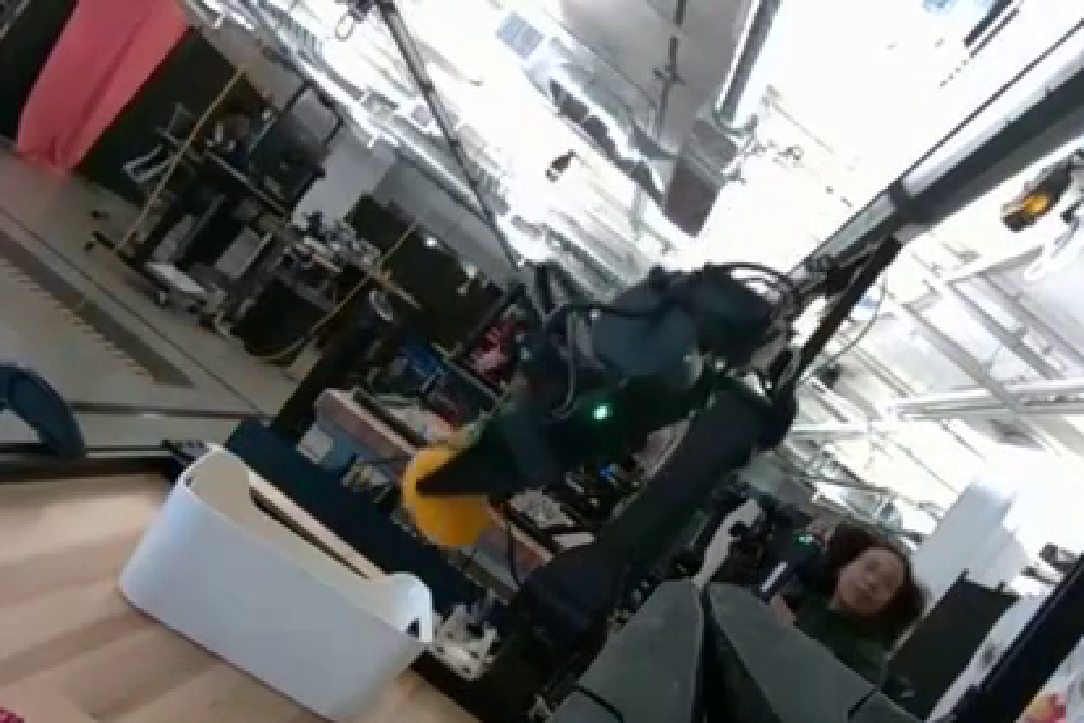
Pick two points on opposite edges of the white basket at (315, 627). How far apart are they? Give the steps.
Physical span ~ 17.7 cm
Edge pixels: (161, 515), (396, 673)
Span in the image = sqrt((396 - 161)**2 + (673 - 515)**2) = 283 px
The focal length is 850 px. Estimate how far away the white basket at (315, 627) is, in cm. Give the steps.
Distance = focal length * physical span / span in the image = 850 * 17.7 / 283 = 53.2 cm
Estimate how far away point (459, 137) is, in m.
4.92
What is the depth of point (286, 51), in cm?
471.6
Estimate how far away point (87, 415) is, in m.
3.06
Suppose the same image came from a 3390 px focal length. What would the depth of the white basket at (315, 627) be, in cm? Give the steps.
Distance = focal length * physical span / span in the image = 3390 * 17.7 / 283 = 212.0 cm
